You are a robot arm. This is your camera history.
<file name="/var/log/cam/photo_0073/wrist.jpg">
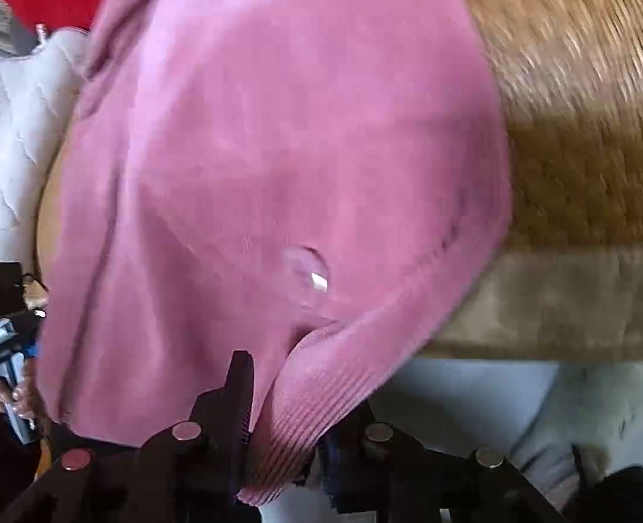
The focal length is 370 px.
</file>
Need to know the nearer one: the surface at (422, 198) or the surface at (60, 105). The surface at (422, 198)
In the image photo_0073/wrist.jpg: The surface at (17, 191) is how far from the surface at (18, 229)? Roughly 6.8 cm
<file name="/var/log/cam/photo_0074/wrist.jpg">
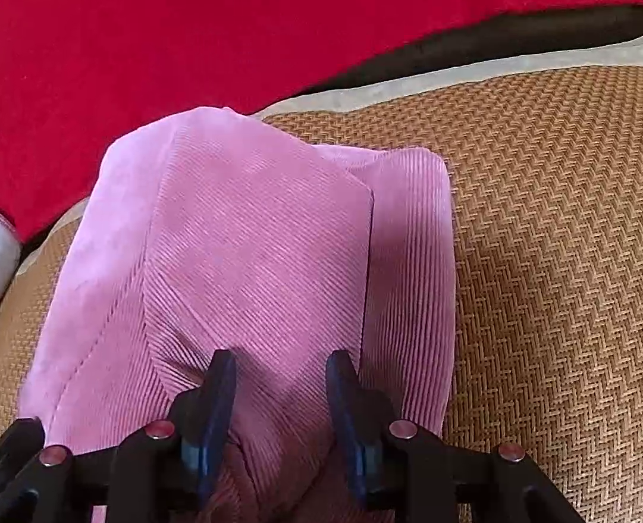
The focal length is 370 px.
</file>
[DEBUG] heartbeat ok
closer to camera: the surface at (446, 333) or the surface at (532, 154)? The surface at (446, 333)
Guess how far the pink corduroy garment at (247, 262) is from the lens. Roughly 12.6 cm
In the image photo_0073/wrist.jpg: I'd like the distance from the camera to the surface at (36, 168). Roughly 48.5 cm
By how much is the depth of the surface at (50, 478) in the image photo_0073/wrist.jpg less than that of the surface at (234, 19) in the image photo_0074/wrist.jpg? 25.6 cm
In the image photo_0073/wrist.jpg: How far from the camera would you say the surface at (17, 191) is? Roughly 46.6 cm
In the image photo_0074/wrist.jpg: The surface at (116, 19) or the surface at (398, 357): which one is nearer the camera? The surface at (398, 357)
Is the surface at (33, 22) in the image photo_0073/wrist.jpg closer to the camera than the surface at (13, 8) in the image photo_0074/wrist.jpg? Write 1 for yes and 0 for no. 0
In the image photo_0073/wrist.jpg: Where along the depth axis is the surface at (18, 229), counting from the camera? Roughly 47.6 cm
